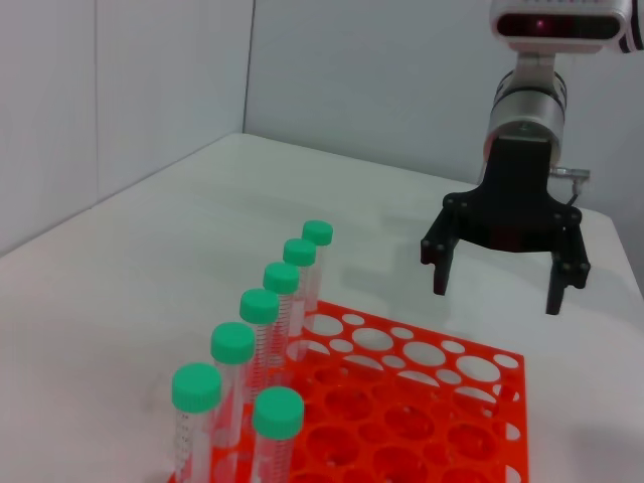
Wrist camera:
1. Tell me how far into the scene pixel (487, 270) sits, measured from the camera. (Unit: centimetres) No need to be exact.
Roughly 67 cm from the viewpoint.
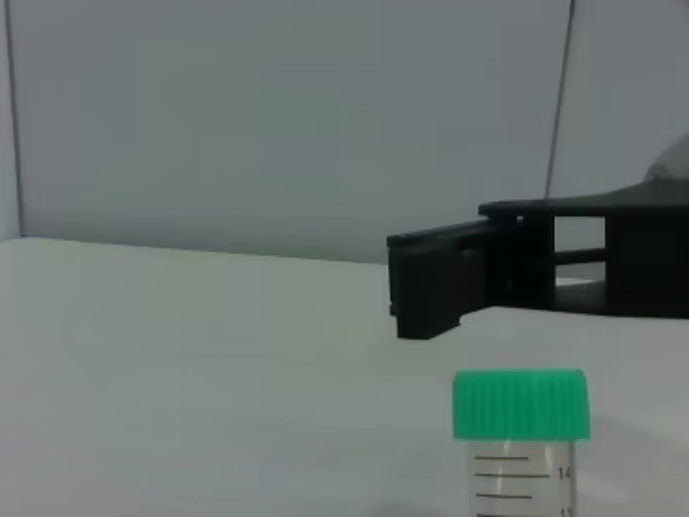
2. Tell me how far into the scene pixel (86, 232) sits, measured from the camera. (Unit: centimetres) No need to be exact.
Roughly 83 cm from the viewpoint.
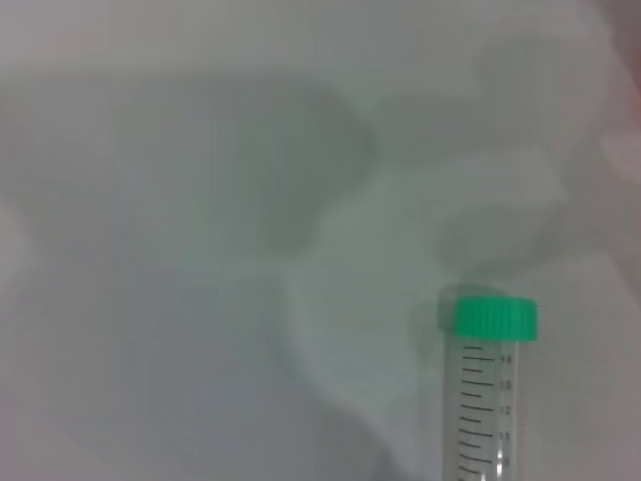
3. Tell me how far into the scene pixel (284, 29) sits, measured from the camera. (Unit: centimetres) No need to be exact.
Roughly 20 cm from the viewpoint.
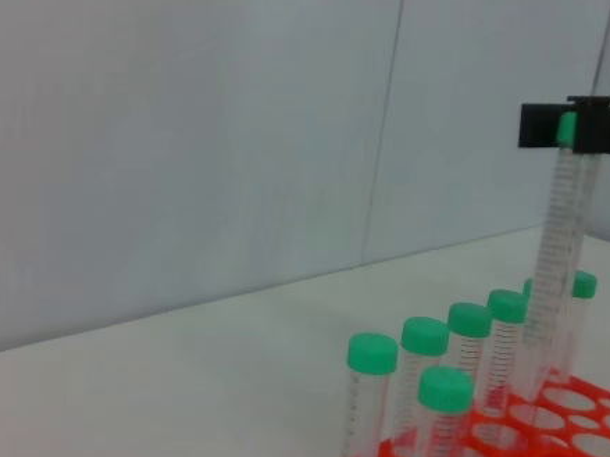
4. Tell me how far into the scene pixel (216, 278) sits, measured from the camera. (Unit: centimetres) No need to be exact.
Roughly 68 cm from the viewpoint.
